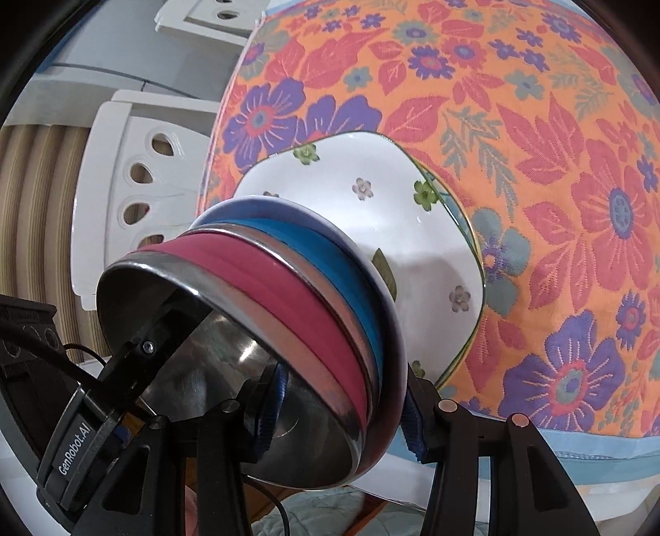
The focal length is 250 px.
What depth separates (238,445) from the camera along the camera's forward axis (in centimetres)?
6.5

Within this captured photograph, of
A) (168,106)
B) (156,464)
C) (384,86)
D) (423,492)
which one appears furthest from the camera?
(168,106)

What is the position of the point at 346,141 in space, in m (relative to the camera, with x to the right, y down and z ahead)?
(0.008, -0.089, 0.129)

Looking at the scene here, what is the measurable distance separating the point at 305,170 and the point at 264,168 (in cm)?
3.2

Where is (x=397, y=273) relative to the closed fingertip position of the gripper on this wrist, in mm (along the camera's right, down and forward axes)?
(37, -48, 15)

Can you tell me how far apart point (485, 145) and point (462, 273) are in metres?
0.105

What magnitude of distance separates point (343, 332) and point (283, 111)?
0.236 metres

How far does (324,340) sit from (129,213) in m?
0.410

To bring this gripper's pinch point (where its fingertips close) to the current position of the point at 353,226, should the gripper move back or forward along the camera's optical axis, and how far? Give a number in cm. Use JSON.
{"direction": "forward", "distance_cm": 3.2}

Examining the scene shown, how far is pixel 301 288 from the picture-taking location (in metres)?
0.075

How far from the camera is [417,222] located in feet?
0.403

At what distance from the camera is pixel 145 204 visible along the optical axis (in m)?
0.312

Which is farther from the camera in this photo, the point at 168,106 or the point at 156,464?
the point at 168,106

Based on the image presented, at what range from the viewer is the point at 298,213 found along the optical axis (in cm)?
9.4

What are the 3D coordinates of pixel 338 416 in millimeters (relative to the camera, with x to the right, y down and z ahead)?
(2, 34, 65)

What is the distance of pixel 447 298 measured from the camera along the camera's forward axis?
11.8cm

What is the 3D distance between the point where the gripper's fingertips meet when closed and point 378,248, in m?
0.074

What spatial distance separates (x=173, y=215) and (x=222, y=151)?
16.9cm

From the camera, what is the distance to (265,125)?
8.43 inches

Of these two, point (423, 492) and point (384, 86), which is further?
point (423, 492)

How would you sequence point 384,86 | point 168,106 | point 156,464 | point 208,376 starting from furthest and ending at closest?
point 168,106
point 384,86
point 208,376
point 156,464

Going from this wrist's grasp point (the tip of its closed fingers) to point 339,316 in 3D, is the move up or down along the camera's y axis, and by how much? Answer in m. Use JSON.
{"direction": "up", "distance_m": 0.029}

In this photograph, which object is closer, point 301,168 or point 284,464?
point 284,464

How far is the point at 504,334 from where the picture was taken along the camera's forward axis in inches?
5.46

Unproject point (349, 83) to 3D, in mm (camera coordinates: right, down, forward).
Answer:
(15, -187, 168)

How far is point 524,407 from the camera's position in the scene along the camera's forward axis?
0.132m

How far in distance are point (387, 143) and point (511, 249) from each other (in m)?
0.102
